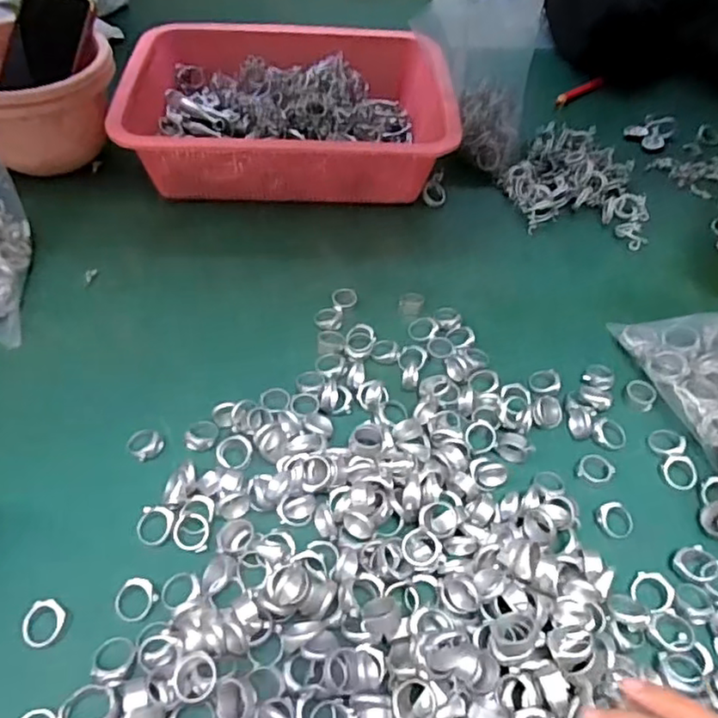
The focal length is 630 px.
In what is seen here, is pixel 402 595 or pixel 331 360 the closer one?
pixel 402 595

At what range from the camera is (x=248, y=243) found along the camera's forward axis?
1.820 ft

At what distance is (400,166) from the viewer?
0.568m

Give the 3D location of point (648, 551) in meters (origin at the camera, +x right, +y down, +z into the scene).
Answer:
(0.176, 0.117, 0.381)

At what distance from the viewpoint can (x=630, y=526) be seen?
1.284ft

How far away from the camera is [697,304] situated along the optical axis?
0.536 meters

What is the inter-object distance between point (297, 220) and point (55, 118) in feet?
0.733

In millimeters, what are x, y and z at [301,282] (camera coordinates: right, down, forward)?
(-48, -63, 519)

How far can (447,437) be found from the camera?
1.353ft

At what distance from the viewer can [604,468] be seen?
1.359 feet

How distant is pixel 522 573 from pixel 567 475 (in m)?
0.090

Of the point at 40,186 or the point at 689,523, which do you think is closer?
the point at 689,523

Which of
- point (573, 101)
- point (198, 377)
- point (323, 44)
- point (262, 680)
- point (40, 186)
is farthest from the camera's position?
point (573, 101)

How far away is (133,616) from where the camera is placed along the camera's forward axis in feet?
1.128

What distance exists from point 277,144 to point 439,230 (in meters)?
0.165

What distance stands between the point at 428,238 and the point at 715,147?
376 millimetres

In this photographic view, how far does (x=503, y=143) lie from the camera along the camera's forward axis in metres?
0.619

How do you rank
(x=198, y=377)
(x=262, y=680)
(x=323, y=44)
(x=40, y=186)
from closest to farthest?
(x=262, y=680) < (x=198, y=377) < (x=40, y=186) < (x=323, y=44)

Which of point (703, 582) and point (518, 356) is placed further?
point (518, 356)

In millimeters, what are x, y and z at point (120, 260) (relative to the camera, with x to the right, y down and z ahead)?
(-201, -83, 531)

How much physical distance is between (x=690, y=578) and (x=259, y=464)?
0.882ft

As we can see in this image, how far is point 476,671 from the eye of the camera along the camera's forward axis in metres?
0.322

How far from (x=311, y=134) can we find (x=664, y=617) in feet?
1.564
